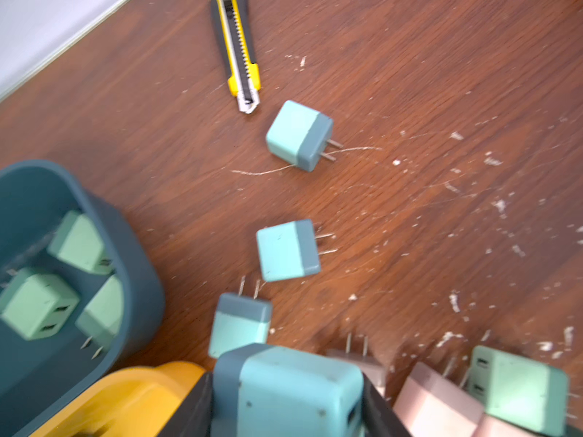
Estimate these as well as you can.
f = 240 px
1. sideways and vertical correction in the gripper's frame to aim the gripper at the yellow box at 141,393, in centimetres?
11.5 centimetres left, 11.2 centimetres down.
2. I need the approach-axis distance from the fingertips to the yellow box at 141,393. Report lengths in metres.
0.065 metres.
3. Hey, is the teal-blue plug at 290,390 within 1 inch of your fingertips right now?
No.
